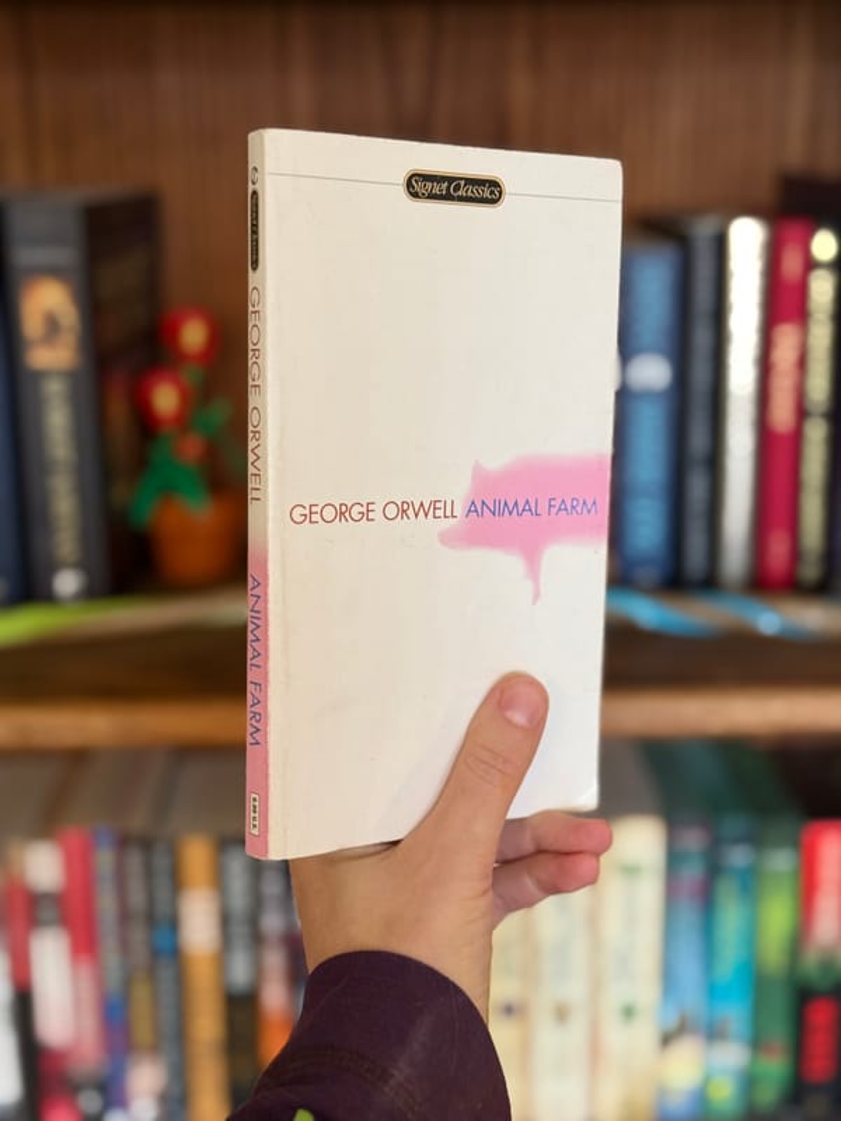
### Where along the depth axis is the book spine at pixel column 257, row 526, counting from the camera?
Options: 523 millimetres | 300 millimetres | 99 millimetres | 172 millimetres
523 millimetres

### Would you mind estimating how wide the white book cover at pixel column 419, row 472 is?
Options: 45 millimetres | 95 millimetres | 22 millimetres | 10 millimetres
95 millimetres

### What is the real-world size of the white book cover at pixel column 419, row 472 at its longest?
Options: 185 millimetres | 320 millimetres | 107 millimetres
185 millimetres

